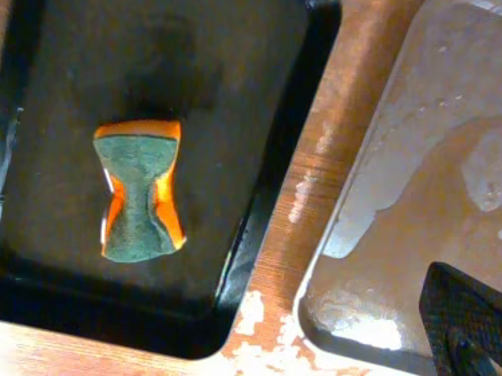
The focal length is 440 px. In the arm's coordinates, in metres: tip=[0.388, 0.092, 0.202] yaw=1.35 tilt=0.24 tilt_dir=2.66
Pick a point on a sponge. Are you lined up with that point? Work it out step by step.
Sponge: at (135, 143)
Where the gripper would land: (188, 116)
Offset right in the picture ≈ -0.034 m
Offset up in the picture ≈ -0.011 m
Picture right, in the arm's axes = (cos(yaw), sin(yaw)) = (cos(1.35), sin(1.35)) = (0.219, 0.976)
Picture up, in the arm's axes = (-sin(yaw), cos(yaw)) = (-0.976, 0.219)
Move = offset right × picture right + offset up × picture up = -0.034 × (0.219, 0.976) + (-0.011) × (-0.976, 0.219) = (0.003, -0.036) m
New position = tip + move = (0.388, 0.092) + (0.003, -0.036) = (0.391, 0.056) m
Length of the move = √(0.003² + (-0.036)²) = 0.036 m
Lined up (within 0.02 m)? 0.036 ≥ 0.02, so no
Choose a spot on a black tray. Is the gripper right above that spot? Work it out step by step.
Black tray: at (169, 28)
Where the gripper would land: (188, 116)
Offset right in the picture ≈ -0.014 m
Offset up in the picture ≈ 0.060 m
Picture right, in the arm's axes = (cos(yaw), sin(yaw)) = (cos(1.35), sin(1.35)) = (0.219, 0.976)
Picture up, in the arm's axes = (-sin(yaw), cos(yaw)) = (-0.976, 0.219)
Move = offset right × picture right + offset up × picture up = -0.014 × (0.219, 0.976) + 0.060 × (-0.976, 0.219) = (-0.062, -0.001) m
New position = tip + move = (0.388, 0.092) + (-0.062, -0.001) = (0.326, 0.091) m
Length of the move = √((-0.062)² + (-0.001)²) = 0.062 m
Lined up (within 0.02 m)? 0.062 ≥ 0.02, so no
